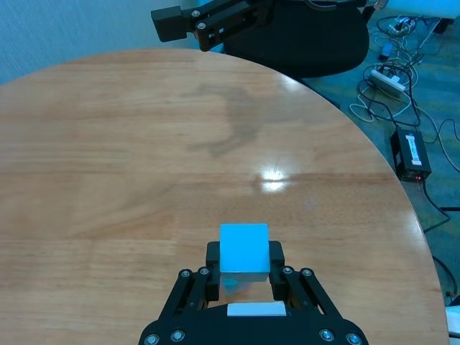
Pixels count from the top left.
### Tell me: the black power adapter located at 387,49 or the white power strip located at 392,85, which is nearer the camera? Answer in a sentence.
Between the black power adapter located at 387,49 and the white power strip located at 392,85, the one closer to the camera is the white power strip.

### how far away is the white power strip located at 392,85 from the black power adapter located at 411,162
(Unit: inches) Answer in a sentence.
From the black power adapter located at 411,162 to the white power strip located at 392,85 it is 20.3 inches.

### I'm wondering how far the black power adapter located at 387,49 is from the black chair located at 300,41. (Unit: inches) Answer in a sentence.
The straight-line distance between the black chair located at 300,41 and the black power adapter located at 387,49 is 42.1 inches.

